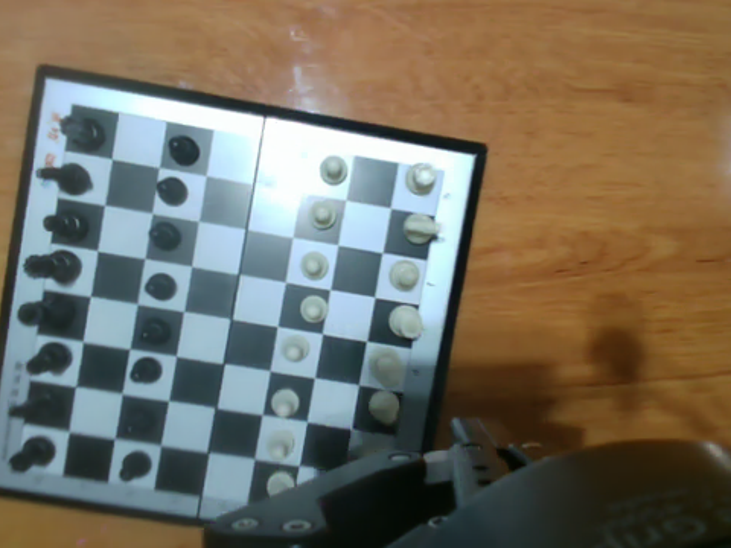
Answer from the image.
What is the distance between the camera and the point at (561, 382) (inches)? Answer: It's roughly 14.3 in from the lens.
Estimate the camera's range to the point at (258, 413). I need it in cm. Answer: Estimated at 34.2 cm.
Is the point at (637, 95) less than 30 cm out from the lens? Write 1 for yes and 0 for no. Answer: 0
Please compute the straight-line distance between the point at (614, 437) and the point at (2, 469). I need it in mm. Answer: Roughly 312 mm in a straight line.
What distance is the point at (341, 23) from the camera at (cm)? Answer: It's 34.8 cm away.
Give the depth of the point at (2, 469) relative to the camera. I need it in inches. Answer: About 13.3 in.
